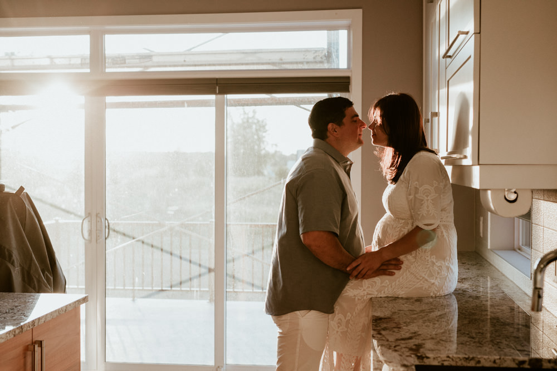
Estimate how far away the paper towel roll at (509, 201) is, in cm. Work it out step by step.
Edge pixels: (480, 200), (532, 200)
Real span ~ 15.7 cm
Span in the image = 532 - 480 = 52 px
Focal length ~ 470 px
Depth = focal length * real span / span in the image = 470 * 15.7 / 52 = 141.9 cm
